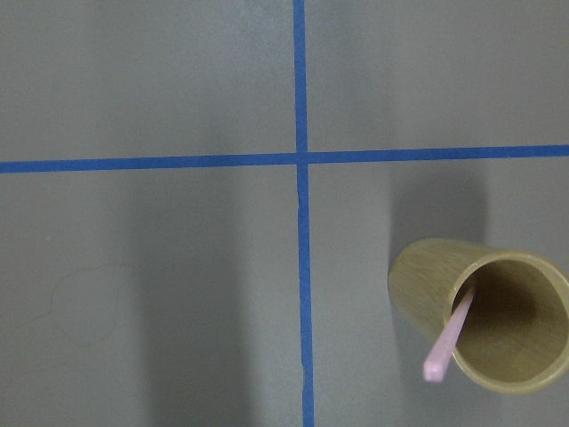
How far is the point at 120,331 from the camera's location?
364mm

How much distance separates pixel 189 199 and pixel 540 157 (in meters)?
0.31

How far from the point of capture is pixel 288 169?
14.24 inches

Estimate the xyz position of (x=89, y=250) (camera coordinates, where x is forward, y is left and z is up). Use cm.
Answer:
(36.5, 17.4, -3.4)

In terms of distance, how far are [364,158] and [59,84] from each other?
27.8 centimetres

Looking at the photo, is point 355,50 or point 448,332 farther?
point 355,50

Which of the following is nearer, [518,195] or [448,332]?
[448,332]

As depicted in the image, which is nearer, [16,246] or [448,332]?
[448,332]

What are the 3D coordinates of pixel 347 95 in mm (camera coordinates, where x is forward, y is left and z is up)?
(361, -54, 102)

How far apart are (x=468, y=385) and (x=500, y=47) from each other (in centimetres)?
29.7

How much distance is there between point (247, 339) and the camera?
36.2cm

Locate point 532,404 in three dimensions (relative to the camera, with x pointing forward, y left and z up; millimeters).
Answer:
(359, -217, -169)

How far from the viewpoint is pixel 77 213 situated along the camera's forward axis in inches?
14.36

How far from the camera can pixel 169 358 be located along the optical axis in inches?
14.30

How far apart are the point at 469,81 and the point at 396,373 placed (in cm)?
26.3

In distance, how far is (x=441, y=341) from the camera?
0.18 metres

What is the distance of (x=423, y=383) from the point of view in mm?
359

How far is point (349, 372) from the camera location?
1.182 feet

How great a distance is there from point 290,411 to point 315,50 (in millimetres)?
318

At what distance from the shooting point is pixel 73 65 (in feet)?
1.20

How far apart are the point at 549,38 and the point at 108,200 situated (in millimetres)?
413
